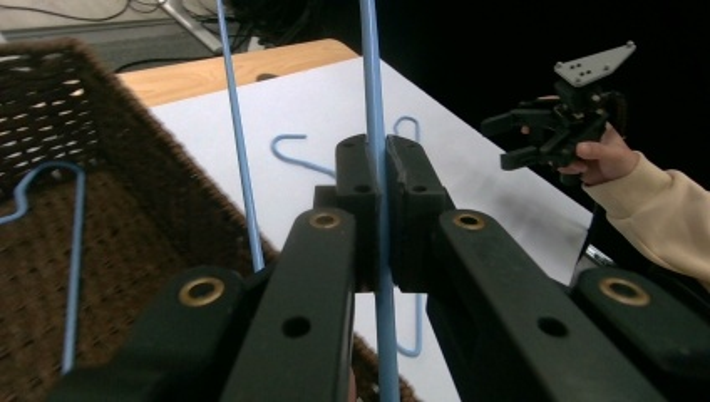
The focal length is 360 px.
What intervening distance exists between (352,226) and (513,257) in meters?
0.03

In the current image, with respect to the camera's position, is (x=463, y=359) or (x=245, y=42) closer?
(x=463, y=359)

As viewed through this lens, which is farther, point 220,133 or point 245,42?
point 245,42

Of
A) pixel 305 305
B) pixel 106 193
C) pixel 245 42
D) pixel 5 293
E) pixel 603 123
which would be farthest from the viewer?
pixel 245 42

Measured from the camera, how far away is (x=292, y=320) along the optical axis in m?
0.06

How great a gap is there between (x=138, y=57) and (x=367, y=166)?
5.771 ft

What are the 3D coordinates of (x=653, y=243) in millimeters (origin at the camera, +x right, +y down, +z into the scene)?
(368, 52, 444)

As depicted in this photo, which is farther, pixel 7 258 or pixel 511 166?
pixel 511 166

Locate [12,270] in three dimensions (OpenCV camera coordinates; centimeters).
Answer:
(-24.7, 5.0, 26.0)

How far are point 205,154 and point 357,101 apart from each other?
0.28 m

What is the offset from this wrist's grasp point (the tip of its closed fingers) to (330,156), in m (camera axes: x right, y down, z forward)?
(-0.036, -0.053, 0.365)

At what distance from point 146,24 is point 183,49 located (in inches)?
8.85

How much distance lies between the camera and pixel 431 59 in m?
1.09

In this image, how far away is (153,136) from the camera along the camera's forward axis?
24.6 centimetres

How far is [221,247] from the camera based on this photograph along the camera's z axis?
0.25 m

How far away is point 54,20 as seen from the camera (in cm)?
141.8

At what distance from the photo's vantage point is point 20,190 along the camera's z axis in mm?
294

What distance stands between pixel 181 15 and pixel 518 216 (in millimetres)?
1805

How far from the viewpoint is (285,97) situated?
0.53 m

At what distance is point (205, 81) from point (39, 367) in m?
0.40

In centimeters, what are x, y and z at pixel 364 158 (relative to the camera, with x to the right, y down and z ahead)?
(0.3, -1.2, 10.5)

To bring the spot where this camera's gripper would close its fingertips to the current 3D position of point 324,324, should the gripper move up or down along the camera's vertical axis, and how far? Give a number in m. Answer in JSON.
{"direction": "down", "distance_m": 0.023}

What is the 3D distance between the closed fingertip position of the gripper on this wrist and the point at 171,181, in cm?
20.3

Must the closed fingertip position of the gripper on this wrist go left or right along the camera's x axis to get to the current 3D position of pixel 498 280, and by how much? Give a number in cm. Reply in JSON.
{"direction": "right", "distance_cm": 2.0}

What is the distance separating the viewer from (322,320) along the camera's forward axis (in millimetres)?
54

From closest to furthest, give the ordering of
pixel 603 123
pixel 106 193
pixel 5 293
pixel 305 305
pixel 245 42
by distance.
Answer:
pixel 305 305 → pixel 5 293 → pixel 106 193 → pixel 603 123 → pixel 245 42

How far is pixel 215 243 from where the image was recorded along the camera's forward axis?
0.835 ft
